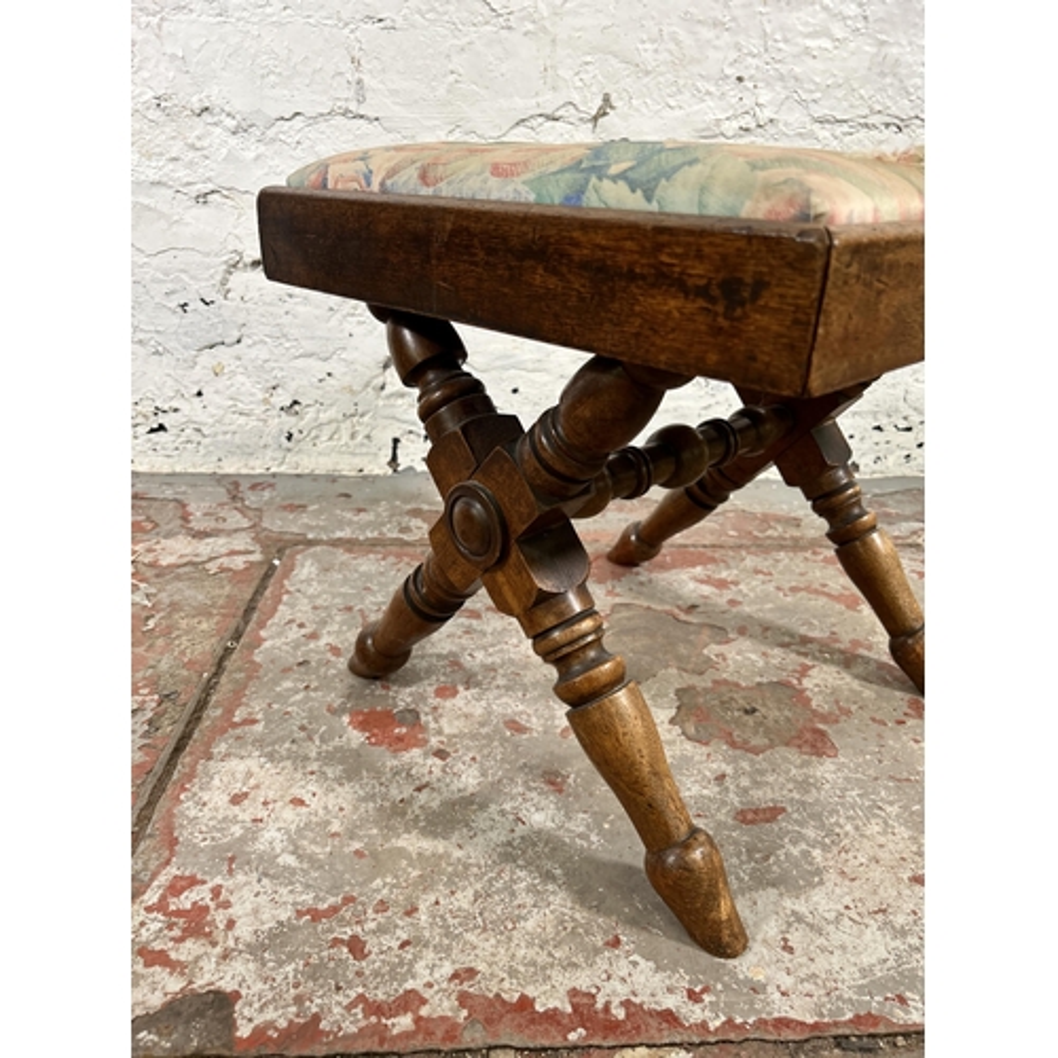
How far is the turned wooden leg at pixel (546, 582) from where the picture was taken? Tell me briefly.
It's roughly 28.6 inches from the lens.

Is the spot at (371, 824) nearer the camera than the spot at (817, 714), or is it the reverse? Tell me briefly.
Looks like the spot at (371, 824).

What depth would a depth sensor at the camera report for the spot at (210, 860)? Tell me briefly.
Approximately 31.4 inches.

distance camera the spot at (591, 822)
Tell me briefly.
Roughly 33.0 inches from the viewpoint.

